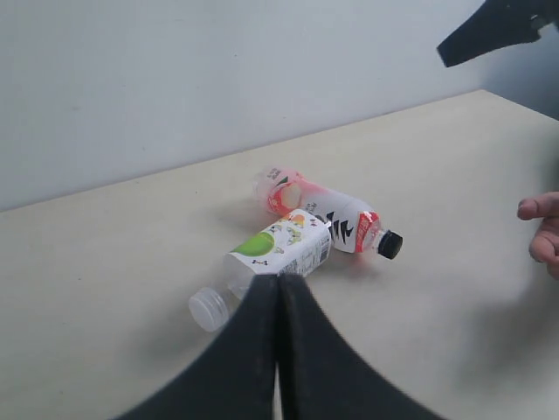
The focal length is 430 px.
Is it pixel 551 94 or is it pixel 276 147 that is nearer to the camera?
pixel 276 147

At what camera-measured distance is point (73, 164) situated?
23.73 inches

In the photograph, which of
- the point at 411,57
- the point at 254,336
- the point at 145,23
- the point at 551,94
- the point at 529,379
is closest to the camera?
the point at 254,336

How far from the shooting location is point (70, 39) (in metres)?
0.519

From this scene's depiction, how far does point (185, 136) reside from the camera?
26.31 inches

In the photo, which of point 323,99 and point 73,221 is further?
point 323,99

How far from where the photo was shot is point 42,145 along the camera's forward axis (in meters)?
0.569

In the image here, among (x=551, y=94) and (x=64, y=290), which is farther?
(x=551, y=94)

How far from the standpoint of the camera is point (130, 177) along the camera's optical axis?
0.658 meters

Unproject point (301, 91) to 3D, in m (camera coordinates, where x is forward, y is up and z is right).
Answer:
(0.735, 0.169, 0.041)

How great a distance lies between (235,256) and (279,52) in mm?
369

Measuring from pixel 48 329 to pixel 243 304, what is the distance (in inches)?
16.51

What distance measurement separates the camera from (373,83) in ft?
2.658

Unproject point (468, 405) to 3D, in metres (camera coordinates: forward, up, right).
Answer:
(0.384, -0.189, 0.168)

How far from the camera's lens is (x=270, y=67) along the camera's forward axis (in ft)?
2.225

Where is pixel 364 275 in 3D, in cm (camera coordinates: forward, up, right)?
(50.8, -10.0, 10.2)

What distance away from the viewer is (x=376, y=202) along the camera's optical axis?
62.6 centimetres

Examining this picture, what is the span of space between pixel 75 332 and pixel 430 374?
34.7 centimetres

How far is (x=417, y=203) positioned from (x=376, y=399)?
59.5cm

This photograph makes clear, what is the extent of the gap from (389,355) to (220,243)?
237 mm

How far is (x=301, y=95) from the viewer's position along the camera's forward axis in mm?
740

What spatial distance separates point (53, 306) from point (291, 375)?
456mm

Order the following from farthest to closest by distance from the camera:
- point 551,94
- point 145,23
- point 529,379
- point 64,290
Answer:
point 551,94, point 145,23, point 64,290, point 529,379
